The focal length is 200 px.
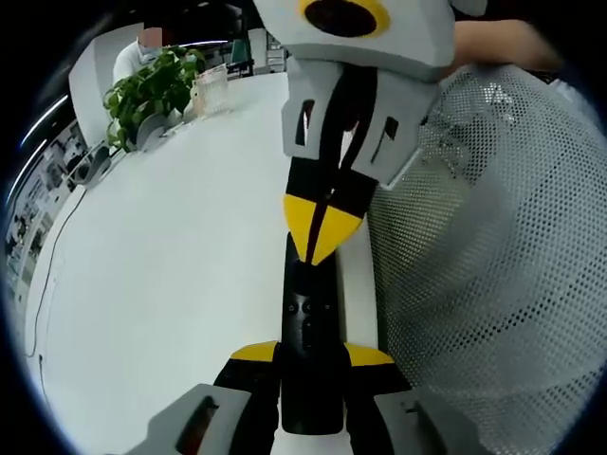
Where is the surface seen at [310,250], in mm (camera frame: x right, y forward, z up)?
(-2, 139, -4)

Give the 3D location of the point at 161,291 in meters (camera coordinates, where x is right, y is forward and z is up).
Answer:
(-0.144, 0.145, -0.045)

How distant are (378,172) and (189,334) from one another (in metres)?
0.176

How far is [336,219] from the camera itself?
0.377 feet

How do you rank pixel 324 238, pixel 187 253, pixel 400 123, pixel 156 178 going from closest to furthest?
pixel 400 123 < pixel 324 238 < pixel 187 253 < pixel 156 178

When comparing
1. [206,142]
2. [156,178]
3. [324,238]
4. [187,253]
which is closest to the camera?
[324,238]

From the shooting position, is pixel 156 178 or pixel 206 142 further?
pixel 206 142

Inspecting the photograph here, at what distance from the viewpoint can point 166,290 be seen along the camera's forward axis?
0.146 m

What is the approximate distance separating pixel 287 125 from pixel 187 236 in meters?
0.156

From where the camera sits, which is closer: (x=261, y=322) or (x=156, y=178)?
(x=261, y=322)

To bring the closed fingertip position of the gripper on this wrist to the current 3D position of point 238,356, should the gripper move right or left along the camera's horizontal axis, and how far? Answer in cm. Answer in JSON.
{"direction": "left", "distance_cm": 3.3}

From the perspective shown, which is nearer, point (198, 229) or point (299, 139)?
point (299, 139)

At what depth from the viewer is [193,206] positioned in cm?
20.7

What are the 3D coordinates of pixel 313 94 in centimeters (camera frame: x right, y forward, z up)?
(0.0, 8.5, 8.0)

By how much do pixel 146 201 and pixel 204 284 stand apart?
0.201m

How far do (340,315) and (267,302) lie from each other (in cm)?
5.6

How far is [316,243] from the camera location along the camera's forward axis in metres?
0.135

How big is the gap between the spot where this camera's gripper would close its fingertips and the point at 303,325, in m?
0.006

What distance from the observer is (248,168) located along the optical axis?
0.244 metres

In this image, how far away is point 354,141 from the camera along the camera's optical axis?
9.6 centimetres

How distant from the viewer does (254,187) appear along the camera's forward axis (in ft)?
0.726

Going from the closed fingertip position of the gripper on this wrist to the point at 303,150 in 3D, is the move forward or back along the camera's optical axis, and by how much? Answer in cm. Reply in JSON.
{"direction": "back", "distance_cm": 2.1}

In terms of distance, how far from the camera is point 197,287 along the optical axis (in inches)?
5.92

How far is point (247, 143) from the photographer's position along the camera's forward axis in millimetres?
289

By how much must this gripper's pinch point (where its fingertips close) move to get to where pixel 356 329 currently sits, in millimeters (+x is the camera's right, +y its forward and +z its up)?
(33, 9, -11)

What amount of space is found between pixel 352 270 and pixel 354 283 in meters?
0.012

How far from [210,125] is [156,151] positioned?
14.9 cm
